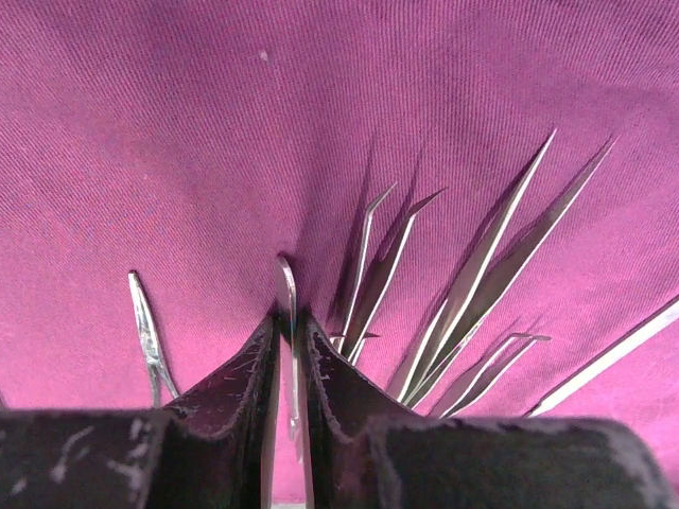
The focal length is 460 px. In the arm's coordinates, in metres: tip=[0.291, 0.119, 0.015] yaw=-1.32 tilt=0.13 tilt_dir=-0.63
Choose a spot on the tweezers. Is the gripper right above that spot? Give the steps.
Tweezers: pixel (155, 360)
Where the gripper would land: (288, 320)
Error right in the image: about -0.046 m
Error up in the image: about -0.013 m
Image right, in the arm's axes = (cos(yaw), sin(yaw)) = (cos(-1.32), sin(-1.32)) = (0.248, -0.969)
Image up, in the arm's axes = (-sin(yaw), cos(yaw)) = (0.969, 0.248)
Move = error right * image right + error up * image up = -0.046 * (0.248, -0.969) + (-0.013) * (0.969, 0.248) = (-0.024, 0.041) m
Target = tip + move = (0.291, 0.119) + (-0.024, 0.041) = (0.267, 0.160) m
Length of the move = sqrt((-0.024)^2 + 0.041^2) = 0.048 m
Lined up (within 0.02 m)? 0.048 >= 0.02, so no
